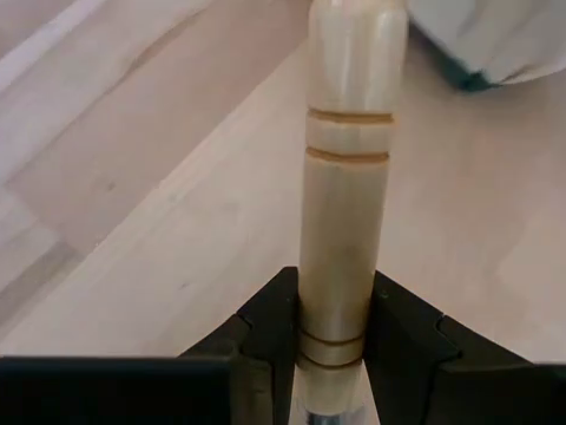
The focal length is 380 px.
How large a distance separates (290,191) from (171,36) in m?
0.095

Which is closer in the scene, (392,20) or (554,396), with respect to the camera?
(554,396)

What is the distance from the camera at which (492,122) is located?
18.9cm

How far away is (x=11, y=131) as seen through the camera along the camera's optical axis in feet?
0.539

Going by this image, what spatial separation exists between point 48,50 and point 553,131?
0.248 meters

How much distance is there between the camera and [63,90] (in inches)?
6.73

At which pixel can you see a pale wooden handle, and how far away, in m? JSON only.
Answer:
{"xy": [346, 154], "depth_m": 0.072}

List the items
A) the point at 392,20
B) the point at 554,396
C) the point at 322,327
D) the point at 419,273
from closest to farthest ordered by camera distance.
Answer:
the point at 554,396
the point at 392,20
the point at 322,327
the point at 419,273

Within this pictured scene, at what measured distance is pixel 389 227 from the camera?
0.559 ft

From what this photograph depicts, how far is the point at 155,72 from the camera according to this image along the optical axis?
0.582ft

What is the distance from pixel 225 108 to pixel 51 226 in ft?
0.292

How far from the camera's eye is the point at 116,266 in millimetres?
155

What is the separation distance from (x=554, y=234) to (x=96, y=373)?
0.205m

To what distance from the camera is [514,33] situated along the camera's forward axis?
0.165 meters

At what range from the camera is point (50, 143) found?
0.165m

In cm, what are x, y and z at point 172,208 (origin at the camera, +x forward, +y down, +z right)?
(16.3, -0.2, -4.7)

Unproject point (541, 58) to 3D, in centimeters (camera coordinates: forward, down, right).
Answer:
(16.5, -6.8, 11.4)

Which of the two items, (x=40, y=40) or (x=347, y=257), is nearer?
(x=347, y=257)
